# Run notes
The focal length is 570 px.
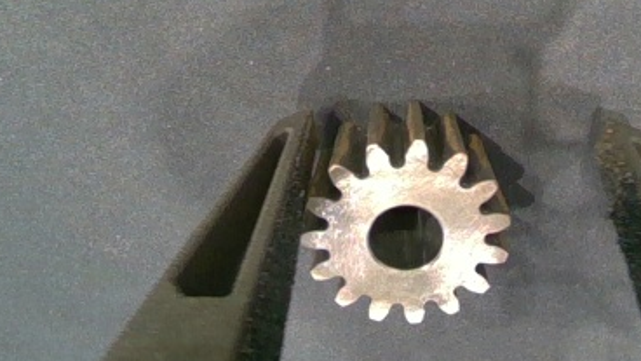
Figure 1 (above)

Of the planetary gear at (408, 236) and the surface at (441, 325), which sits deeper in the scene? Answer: the surface at (441, 325)
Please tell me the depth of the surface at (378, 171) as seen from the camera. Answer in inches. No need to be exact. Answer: 4 inches
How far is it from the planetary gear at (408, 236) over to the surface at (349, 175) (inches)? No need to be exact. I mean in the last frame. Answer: 1 inch
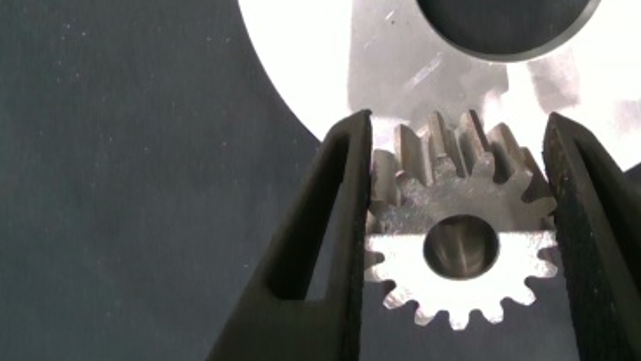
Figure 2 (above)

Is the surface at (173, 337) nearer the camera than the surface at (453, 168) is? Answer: nope
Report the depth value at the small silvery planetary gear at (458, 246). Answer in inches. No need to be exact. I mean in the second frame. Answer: 4 inches
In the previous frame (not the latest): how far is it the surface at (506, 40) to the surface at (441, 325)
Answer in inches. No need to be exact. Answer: 3 inches
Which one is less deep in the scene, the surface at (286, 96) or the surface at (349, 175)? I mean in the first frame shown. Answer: the surface at (349, 175)
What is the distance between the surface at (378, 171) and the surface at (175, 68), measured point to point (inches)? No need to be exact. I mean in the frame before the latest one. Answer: 2 inches
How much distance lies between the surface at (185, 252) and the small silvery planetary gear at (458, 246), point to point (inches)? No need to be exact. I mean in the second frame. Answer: 4 inches
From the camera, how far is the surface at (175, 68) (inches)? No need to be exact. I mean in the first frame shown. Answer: 5 inches
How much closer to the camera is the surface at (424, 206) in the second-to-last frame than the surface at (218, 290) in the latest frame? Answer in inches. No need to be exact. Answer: 3 inches
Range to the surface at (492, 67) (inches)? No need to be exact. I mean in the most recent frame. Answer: 6 inches
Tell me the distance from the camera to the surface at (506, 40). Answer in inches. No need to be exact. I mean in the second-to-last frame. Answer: 5 inches
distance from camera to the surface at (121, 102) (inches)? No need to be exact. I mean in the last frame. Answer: 7 inches
